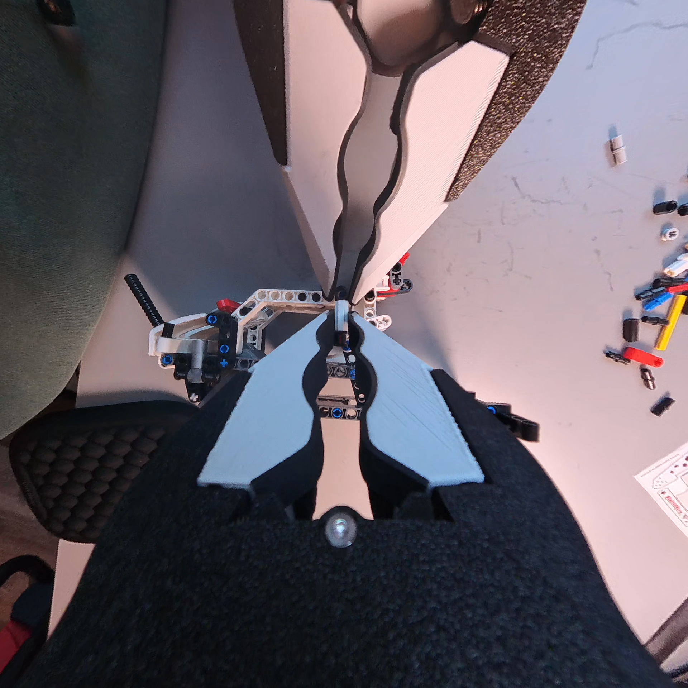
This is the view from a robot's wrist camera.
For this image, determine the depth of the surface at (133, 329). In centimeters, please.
That's 22.6 centimeters.
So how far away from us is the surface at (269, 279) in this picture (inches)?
Roughly 8.3 inches from the viewpoint.
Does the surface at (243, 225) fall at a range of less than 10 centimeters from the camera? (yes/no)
no
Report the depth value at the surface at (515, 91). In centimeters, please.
About 8.7 centimeters.
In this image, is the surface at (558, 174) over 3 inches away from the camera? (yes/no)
yes
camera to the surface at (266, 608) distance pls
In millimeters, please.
I'd estimate 43 millimeters.
